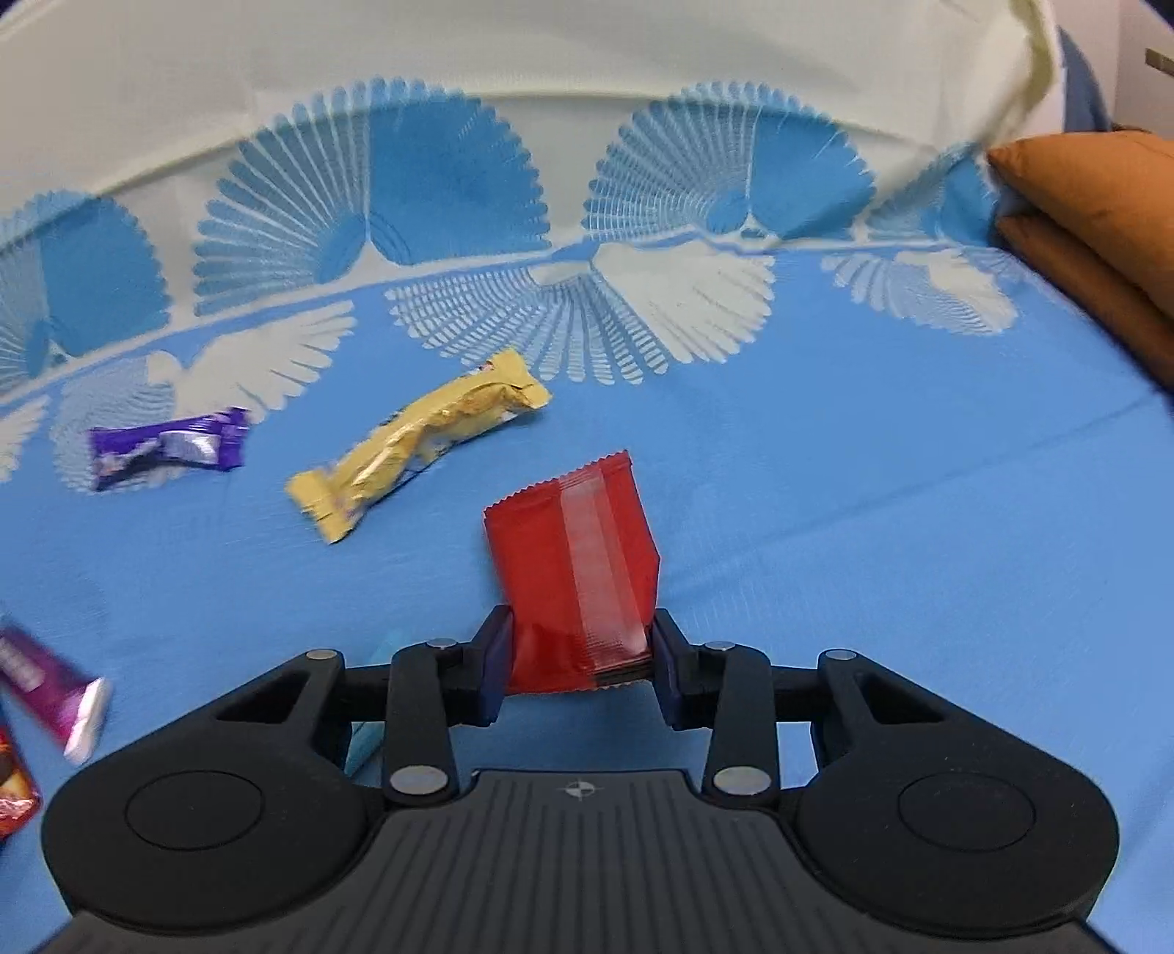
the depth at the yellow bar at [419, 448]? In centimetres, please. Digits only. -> 22.7
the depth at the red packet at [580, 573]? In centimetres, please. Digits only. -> 14.3
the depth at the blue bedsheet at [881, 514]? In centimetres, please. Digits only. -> 20.8
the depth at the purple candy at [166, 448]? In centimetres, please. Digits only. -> 23.3
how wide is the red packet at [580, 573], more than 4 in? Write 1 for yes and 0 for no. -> 0
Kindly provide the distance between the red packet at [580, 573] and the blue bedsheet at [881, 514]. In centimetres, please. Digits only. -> 14.3
